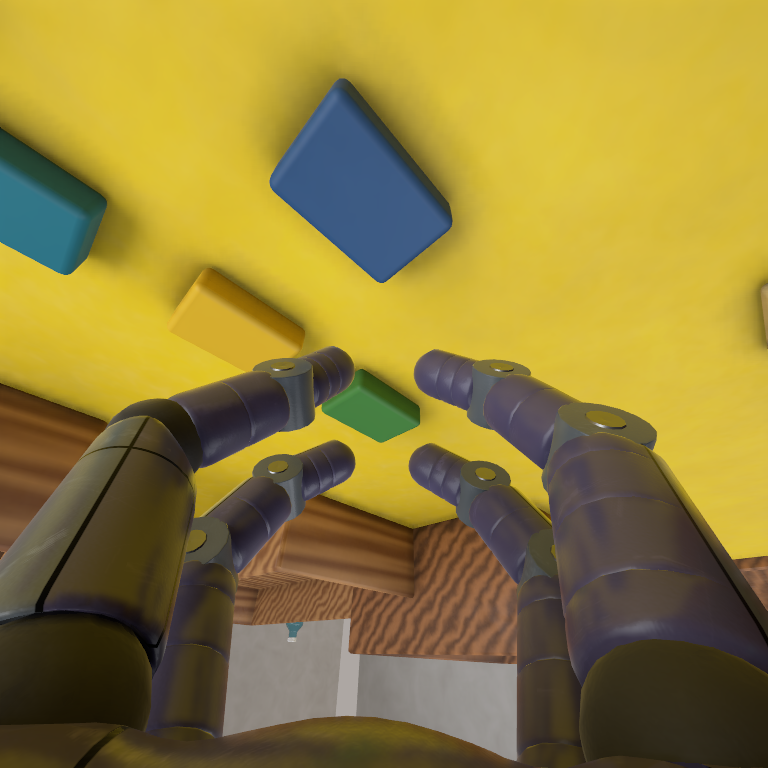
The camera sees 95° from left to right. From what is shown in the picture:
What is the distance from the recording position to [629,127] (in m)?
0.27

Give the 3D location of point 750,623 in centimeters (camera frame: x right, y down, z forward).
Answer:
(4.2, 2.7, 4.0)

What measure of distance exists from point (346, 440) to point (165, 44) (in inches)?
21.32

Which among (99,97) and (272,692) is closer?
(99,97)

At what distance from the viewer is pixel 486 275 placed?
0.37 metres

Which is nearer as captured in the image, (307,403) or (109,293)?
(307,403)

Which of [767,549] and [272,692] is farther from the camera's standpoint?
[272,692]

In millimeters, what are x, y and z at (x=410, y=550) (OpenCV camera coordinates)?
(76, 476, 1005)

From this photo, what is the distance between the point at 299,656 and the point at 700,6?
9935 mm

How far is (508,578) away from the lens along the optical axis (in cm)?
79.5

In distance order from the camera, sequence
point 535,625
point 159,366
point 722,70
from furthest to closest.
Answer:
point 159,366 > point 722,70 > point 535,625

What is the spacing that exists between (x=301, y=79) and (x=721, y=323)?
0.51 meters

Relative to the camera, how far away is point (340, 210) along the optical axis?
285mm

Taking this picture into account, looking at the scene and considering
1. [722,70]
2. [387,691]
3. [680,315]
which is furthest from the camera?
[387,691]

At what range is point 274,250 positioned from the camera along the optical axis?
359 millimetres

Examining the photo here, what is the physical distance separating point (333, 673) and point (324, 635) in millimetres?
785

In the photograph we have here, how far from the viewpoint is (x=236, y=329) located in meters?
0.39

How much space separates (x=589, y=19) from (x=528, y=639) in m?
0.34

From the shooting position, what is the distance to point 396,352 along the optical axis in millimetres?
469

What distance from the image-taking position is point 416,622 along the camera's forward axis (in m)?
0.90

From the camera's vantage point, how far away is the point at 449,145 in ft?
0.93

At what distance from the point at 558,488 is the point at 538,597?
0.04 meters

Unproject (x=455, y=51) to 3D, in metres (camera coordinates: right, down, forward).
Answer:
(0.049, -0.226, 0.239)
